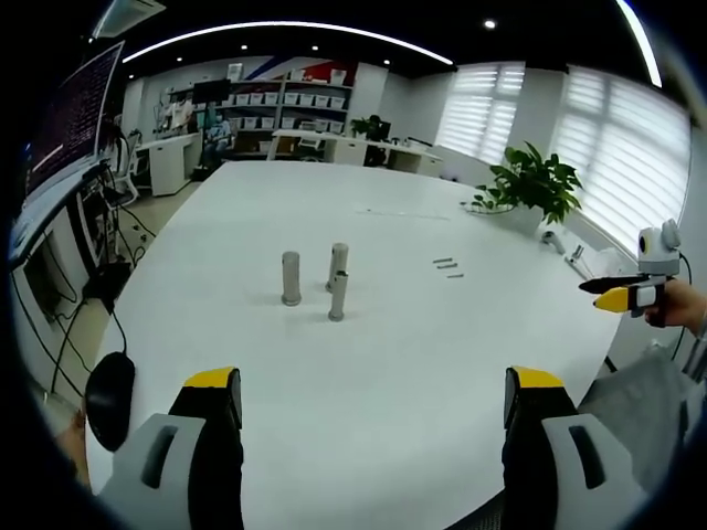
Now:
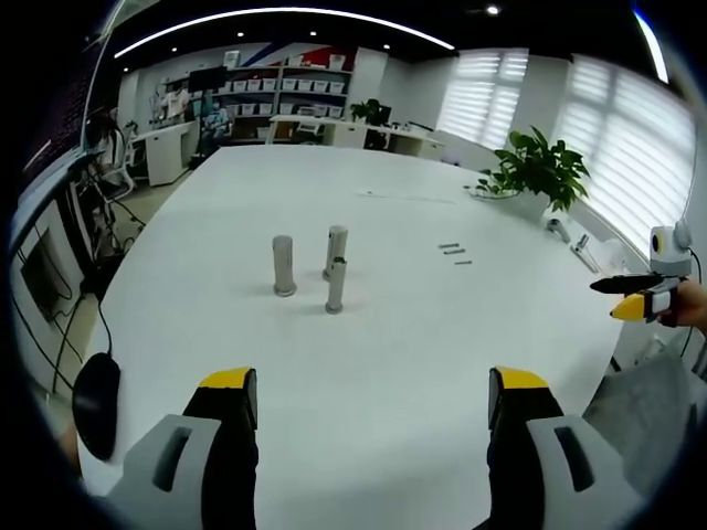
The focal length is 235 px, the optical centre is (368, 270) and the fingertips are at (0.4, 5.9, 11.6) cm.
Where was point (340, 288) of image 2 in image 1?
[342, 299]
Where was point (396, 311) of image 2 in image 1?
[392, 320]
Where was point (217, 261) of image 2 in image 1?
[226, 272]
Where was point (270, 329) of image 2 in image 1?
[277, 335]
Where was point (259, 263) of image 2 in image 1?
[264, 274]
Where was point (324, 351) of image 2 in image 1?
[327, 355]
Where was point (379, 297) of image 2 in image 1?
[377, 307]
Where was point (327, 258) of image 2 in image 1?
[330, 272]
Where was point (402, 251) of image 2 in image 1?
[399, 265]
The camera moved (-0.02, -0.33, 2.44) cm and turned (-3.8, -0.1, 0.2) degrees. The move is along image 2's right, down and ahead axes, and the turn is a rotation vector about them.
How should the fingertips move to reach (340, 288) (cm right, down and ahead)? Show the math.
In image 1: (342, 299)
Lens distortion: small
Corrected for the turn = (342, 299) rotated by (3.8, 0.1, -0.2) degrees = (343, 283)
Disparity in y = 283 − 288 = -5 px, too small to triangulate
Depth by eye ≈ 22.2 cm
Right of the camera = (x − centre x) × depth ÷ focal length = (340 − 368) × 22.2 ÷ 235 = -2.6 cm
Down from the camera = (y − centre y) × depth ÷ focal length = (288 − 270) × 22.2 ÷ 235 = 1.7 cm
From the fingertips = (right, down, depth) − fingertips = (-2.6, 1.7, 22.2) − (0.4, 5.9, 11.6) = (-3.0, -4.2, 10.6) cm
Between the fingers? no
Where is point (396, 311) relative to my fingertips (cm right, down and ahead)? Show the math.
In image 1: (392, 320)
Lens distortion: small
Corrected for the turn = (392, 320) rotated by (3.8, 0.1, -0.2) degrees = (392, 304)
Disparity in y = 304 − 311 = -7 px, too small to triangulate
Depth by eye ≈ 25.9 cm
Right of the camera ≈ 3.0 cm
Down from the camera ≈ 4.7 cm
From the fingertips = (right, down, depth) − fingertips = (3.0, 4.7, 25.9) − (0.4, 5.9, 11.6) = (2.6, -1.2, 14.3) cm
Between the fingers? no
